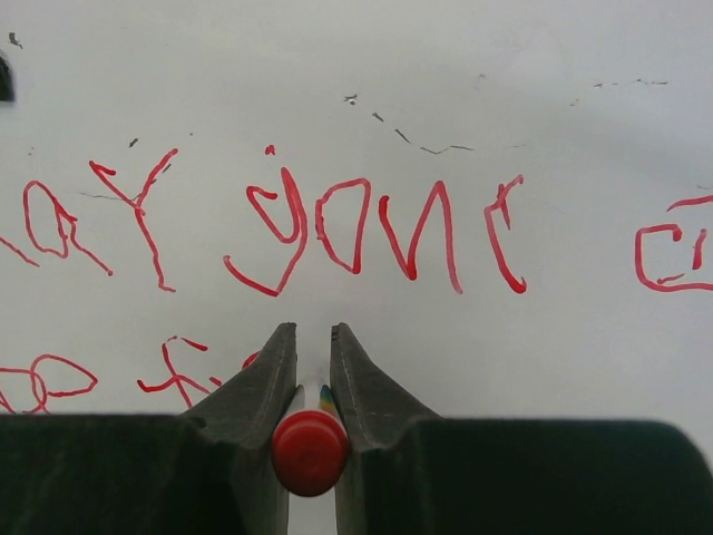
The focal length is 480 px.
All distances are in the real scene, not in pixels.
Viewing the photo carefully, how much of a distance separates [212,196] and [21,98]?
0.233ft

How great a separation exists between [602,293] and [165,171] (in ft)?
0.517

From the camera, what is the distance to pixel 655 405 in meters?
0.193

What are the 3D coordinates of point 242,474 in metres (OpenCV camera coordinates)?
(-0.011, 0.021, 0.047)

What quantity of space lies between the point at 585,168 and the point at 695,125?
0.101ft

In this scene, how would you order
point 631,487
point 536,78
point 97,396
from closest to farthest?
1. point 631,487
2. point 536,78
3. point 97,396

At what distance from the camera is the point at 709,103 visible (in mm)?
145

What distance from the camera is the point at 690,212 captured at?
160 millimetres

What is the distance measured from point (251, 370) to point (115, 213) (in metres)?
0.105

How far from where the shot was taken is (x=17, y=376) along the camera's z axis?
20.8cm

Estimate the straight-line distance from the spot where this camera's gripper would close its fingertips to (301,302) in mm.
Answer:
35

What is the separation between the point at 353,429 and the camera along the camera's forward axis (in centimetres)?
7.0

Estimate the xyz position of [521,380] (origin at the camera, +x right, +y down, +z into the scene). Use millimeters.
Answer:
(64, 44, 192)

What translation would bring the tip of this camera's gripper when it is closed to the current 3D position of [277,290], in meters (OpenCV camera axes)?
(-0.010, -0.011, 0.033)

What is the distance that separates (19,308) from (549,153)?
8.31 inches

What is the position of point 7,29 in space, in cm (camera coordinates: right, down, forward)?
(-11.1, -7.6, 14.5)

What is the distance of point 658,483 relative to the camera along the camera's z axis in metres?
0.033

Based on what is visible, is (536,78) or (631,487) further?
(536,78)

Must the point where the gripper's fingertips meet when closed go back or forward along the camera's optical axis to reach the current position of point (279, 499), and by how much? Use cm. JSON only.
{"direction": "back", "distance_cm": 6.3}

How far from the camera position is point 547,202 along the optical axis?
161mm

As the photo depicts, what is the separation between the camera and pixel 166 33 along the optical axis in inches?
5.65

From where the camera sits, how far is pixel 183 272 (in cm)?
18.0

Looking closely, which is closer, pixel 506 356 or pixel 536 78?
pixel 536 78

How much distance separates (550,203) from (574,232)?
0.044 feet

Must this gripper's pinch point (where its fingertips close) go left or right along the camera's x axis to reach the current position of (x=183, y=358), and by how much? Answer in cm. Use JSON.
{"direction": "left", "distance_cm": 5.4}

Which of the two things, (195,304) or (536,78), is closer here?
(536,78)

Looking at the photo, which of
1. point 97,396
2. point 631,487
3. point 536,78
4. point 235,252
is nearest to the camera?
point 631,487
